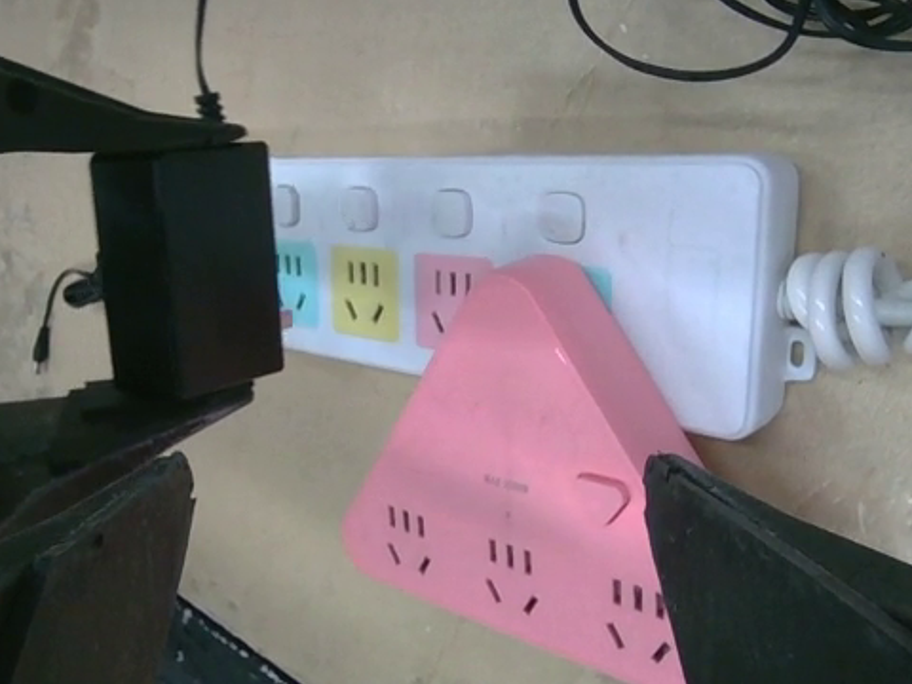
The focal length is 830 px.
Straight-line distance, gripper fingertips to the pink adapter at pixel 494,515? [cm]
Answer:
10.9 cm
